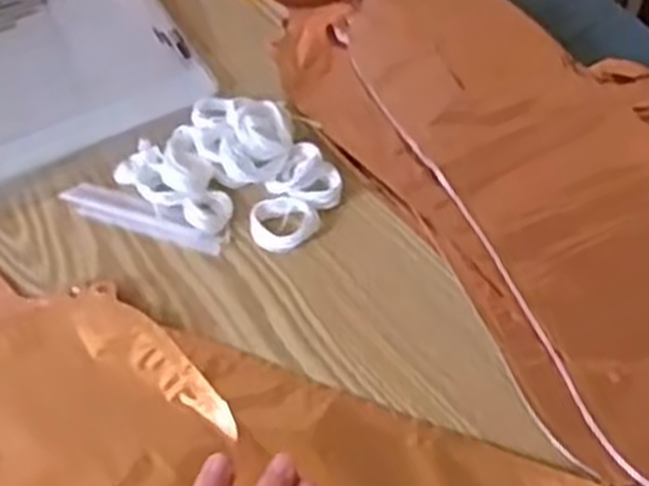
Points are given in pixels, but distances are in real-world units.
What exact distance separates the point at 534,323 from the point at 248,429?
15.2cm

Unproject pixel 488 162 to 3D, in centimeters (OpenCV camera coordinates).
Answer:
(9.3, -4.4, 53.7)

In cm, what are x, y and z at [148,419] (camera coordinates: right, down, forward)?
(-8.0, 8.3, 45.6)

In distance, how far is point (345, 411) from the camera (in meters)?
0.458

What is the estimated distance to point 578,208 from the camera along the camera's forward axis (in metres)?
0.518

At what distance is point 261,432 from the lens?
1.477ft

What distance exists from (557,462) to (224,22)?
348 mm

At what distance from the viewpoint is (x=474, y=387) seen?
0.463 meters

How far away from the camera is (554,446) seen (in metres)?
0.441

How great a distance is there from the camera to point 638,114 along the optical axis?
0.556 metres

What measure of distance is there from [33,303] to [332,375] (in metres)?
0.154

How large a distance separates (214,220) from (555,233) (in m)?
0.182

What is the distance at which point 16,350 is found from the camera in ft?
1.579

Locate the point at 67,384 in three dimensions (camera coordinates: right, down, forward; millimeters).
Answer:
(-119, 67, 467)

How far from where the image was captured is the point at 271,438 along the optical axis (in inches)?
17.66

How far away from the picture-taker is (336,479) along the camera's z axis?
1.429ft

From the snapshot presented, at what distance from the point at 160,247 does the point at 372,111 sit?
146 millimetres
